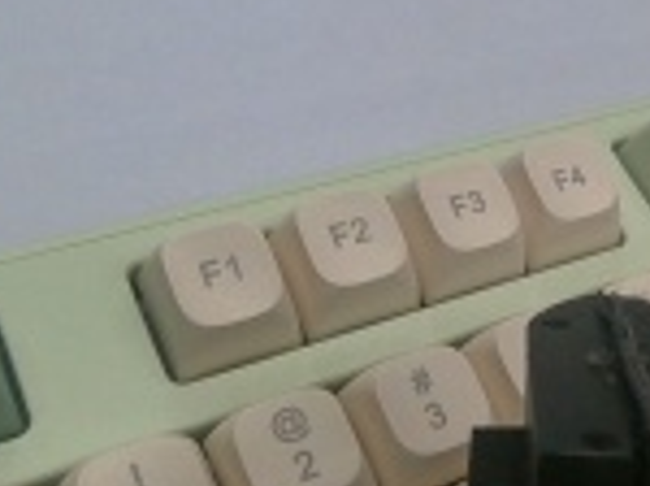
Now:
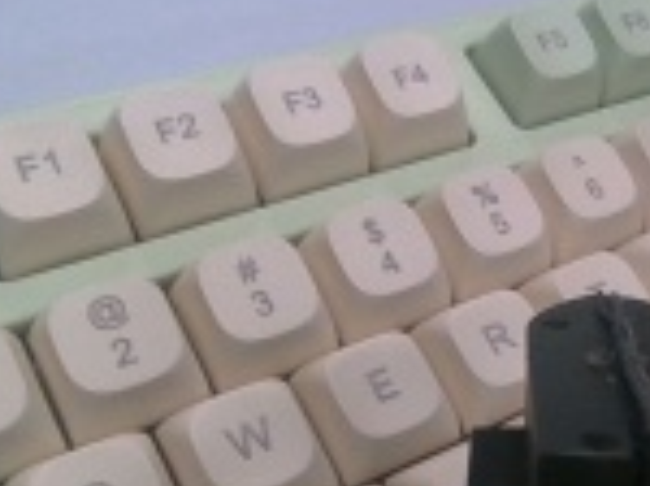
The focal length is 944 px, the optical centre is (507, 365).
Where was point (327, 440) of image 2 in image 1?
out of view
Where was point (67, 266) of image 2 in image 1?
[241, 369]
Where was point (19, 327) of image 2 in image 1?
[197, 432]
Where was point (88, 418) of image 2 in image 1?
out of view
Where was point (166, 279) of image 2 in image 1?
[335, 385]
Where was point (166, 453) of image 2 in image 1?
out of view
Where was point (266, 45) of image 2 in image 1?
[397, 122]
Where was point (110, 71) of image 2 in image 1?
[249, 147]
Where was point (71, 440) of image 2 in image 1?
out of view
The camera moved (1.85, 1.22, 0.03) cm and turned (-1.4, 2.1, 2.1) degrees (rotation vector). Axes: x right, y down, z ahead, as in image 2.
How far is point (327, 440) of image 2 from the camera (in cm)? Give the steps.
Same point in image 1: out of view, so can't triangulate
Depth by eye: about 12.1 cm
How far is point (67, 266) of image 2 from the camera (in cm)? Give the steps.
Same point in image 1: (241, 369)
Lens distortion: small
Corrected for the turn = (241, 369) rotated by (1.4, -2.1, -2.1) degrees = (203, 356)
Disparity in x = 203 - 67 = 136 px
Pixels from centre = 203 - 507 = -304 px
Depth = (focal length * move right - pixels from centre * move ahead) / disparity = (944 * 1.85 - (-304) * 0.03) / 136 = (1746.4 - (-9.12)) / 136 = 1755.52 / 136 = 12.9 cm
